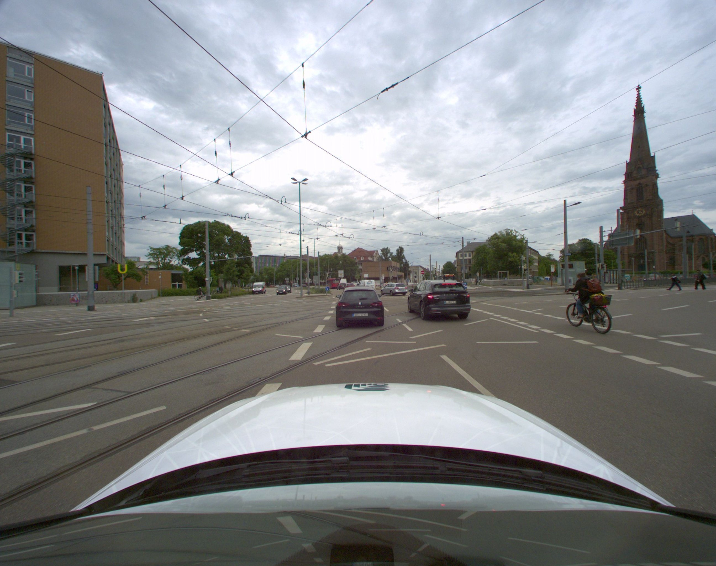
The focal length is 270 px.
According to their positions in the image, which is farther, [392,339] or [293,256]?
[293,256]

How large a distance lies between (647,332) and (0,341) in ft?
62.2

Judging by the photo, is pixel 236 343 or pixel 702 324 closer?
pixel 236 343

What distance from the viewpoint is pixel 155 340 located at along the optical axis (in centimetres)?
780

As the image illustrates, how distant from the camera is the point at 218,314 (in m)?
14.7

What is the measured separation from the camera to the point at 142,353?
6313 mm

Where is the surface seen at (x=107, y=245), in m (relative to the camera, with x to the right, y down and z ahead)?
(-49.00, -6.80, 51.44)

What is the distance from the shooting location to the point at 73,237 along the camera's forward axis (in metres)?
43.6

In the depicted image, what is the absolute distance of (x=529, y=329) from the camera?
8.11m

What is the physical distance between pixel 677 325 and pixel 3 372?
54.9 ft

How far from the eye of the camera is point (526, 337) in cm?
690

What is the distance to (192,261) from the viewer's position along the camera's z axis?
2903 inches

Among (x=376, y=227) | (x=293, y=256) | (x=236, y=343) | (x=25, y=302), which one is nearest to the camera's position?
(x=236, y=343)

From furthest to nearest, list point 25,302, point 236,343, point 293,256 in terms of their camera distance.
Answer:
1. point 293,256
2. point 25,302
3. point 236,343

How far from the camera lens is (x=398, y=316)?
469 inches

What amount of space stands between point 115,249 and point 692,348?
86.1m

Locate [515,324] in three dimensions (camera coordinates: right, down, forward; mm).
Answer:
(5106, 1417, 8978)

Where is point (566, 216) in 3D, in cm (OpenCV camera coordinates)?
(1992, -628, 2628)

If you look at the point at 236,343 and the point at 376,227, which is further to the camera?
the point at 376,227

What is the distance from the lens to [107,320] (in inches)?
516

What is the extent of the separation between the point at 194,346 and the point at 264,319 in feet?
16.6

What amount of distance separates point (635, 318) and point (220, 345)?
45.1 feet

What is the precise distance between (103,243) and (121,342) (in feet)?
177
